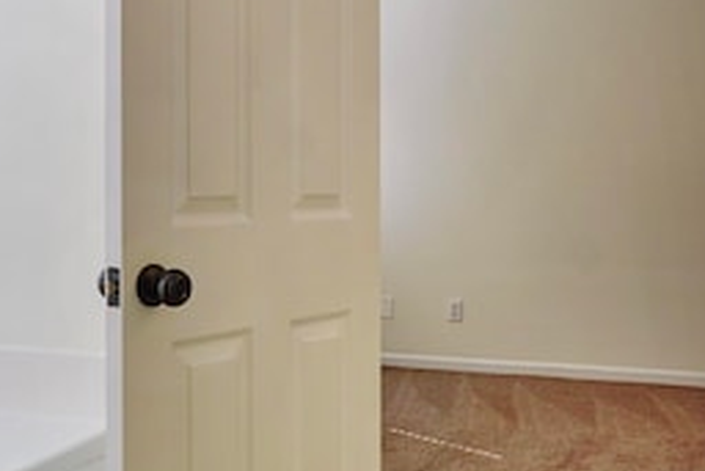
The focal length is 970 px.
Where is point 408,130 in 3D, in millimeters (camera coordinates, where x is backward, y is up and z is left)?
(-5743, 613, -309)

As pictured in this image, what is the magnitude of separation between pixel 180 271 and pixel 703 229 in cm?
433

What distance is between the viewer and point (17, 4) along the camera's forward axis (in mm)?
2303

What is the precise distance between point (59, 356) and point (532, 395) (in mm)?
3300

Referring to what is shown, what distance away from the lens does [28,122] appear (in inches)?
91.1

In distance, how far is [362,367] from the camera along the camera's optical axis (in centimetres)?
199

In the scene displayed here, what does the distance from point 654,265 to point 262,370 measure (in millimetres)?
4066

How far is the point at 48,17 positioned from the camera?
228cm

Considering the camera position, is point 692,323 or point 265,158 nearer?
point 265,158

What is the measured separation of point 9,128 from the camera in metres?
2.33

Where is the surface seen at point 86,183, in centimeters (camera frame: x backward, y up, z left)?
(-227, 13, 64)

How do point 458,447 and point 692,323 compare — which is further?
point 692,323

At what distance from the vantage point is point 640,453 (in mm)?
4163

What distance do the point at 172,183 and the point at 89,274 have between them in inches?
33.1

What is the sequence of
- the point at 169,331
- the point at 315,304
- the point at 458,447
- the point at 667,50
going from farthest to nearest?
the point at 667,50 → the point at 458,447 → the point at 315,304 → the point at 169,331

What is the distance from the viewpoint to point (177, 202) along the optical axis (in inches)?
61.2

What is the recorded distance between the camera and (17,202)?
91.8 inches

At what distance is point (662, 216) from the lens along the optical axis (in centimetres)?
540

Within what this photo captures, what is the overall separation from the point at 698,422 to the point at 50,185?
340 cm

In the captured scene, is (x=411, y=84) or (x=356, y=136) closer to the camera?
(x=356, y=136)

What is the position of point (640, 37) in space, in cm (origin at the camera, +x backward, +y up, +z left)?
(-537, 105, -149)

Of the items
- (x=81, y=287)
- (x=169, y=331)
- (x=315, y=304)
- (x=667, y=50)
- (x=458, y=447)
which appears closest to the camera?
(x=169, y=331)

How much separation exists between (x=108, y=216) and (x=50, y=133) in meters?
0.93
